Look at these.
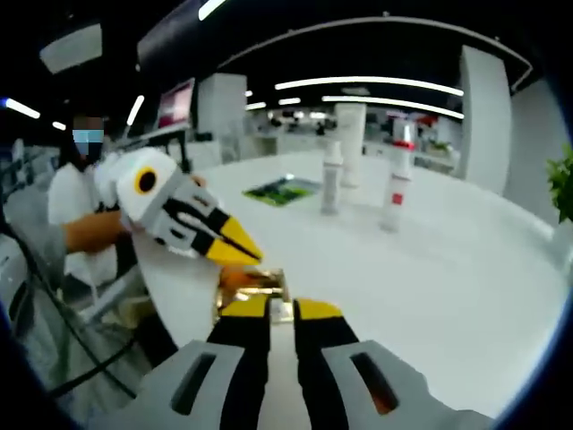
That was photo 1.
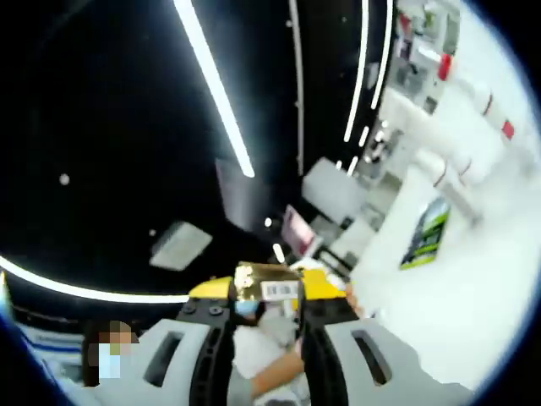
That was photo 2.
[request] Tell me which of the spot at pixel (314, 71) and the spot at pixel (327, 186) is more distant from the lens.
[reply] the spot at pixel (327, 186)
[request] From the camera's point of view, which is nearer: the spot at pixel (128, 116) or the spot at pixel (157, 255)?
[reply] the spot at pixel (128, 116)
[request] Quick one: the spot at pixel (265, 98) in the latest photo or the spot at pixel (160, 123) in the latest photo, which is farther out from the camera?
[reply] the spot at pixel (265, 98) in the latest photo
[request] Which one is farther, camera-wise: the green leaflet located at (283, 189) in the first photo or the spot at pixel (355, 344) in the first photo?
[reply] the green leaflet located at (283, 189) in the first photo
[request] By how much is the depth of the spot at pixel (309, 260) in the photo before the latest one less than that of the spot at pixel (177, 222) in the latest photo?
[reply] 239.1 centimeters
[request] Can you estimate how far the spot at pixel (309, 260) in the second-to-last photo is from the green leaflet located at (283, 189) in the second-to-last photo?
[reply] 24.2 centimeters
